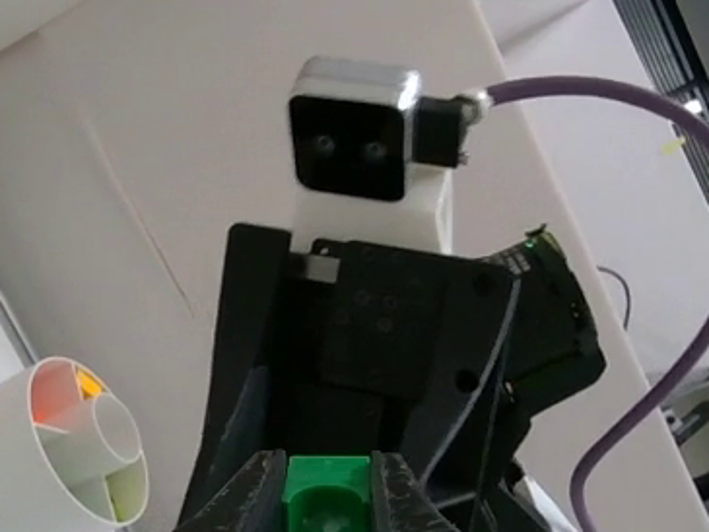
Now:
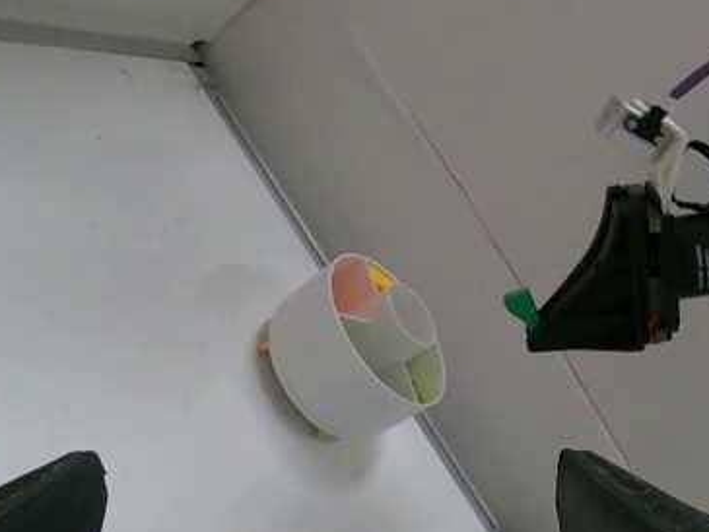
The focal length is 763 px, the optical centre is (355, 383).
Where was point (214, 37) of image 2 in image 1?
out of view
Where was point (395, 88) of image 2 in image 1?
[124, 188]
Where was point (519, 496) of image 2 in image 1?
out of view
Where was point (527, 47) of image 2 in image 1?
[257, 175]
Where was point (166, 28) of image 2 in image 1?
out of view
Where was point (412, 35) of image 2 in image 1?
[147, 141]
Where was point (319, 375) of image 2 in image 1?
[6, 489]
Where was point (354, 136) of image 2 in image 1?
[75, 228]
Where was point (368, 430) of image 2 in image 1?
out of view
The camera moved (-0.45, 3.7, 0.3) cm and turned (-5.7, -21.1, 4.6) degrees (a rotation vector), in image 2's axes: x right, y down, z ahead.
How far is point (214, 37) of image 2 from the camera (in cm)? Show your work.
Same point in image 1: out of view, so can't triangulate
Estimated depth ≈ 87.4 cm
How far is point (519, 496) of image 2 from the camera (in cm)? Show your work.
Same point in image 1: out of view, so can't triangulate
Estimated depth ≈ 88.7 cm
